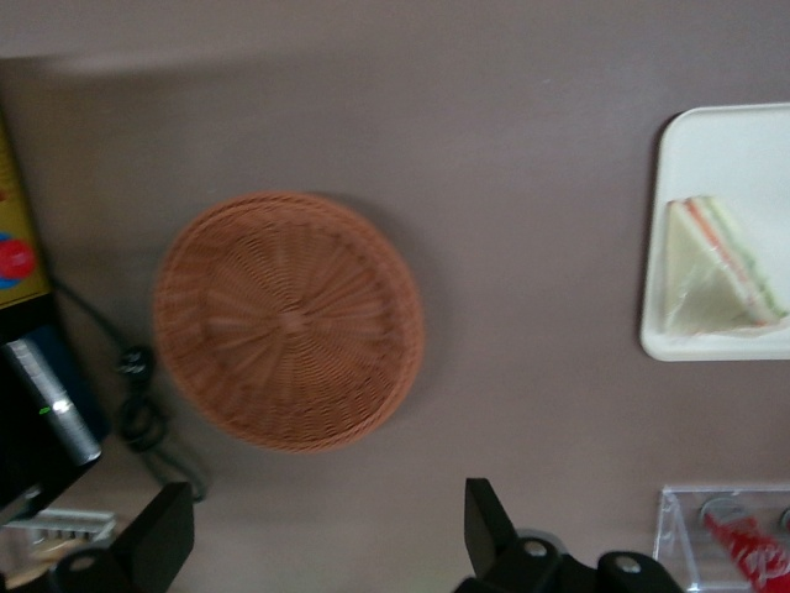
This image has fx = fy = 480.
Relative to the tray seen at 728,153, is the camera's pointing error a leftward one?

yes

In a horizontally flipped, selfie-style version of this photo, is the sandwich seen at 717,290 on the right or left?

left

Viewed in portrait after an anticlockwise quarter-turn, does the tray seen at 728,153 lie toward the top or bottom?

top

Suppose a fan blew on the sandwich seen at 717,290 from the side that faces away from the centre of the picture. Which way would it get pushed, right or left?

left

